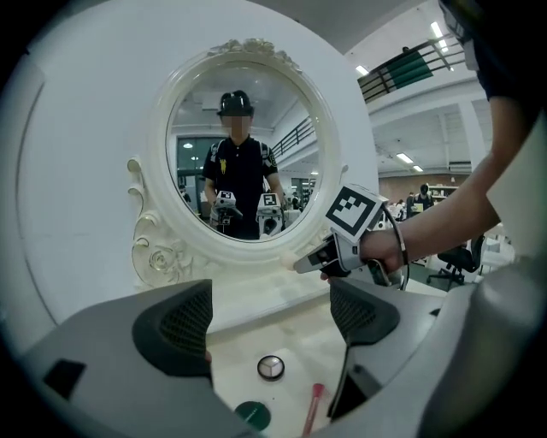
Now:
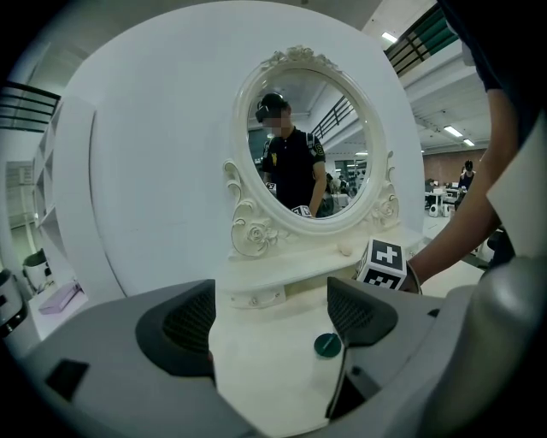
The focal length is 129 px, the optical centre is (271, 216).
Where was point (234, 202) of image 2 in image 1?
[136, 213]
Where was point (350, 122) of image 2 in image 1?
[310, 143]
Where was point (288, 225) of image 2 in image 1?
[205, 250]
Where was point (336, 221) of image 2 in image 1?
[275, 245]
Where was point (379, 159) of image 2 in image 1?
[332, 172]
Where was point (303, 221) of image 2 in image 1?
[228, 245]
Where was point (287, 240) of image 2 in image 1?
[205, 271]
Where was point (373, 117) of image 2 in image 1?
[328, 121]
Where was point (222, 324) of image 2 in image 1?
out of view
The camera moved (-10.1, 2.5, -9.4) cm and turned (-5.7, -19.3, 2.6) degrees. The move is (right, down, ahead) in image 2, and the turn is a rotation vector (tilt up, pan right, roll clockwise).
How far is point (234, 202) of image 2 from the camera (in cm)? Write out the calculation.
In image 1: (136, 213)
Lens distortion: too large to triangulate
Depth by eye ~ 39.1 cm
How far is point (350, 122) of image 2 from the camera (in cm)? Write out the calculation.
In image 1: (310, 143)
Lens distortion: too large to triangulate
Depth by eye ~ 290.9 cm
